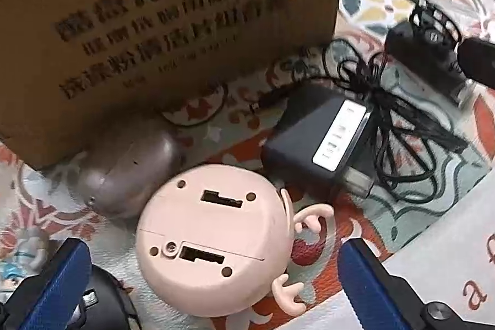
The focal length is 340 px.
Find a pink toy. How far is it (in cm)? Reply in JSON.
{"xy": [216, 233], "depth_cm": 13.2}
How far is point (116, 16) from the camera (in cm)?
14.2
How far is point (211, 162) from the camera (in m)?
0.19
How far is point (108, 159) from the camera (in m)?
0.17
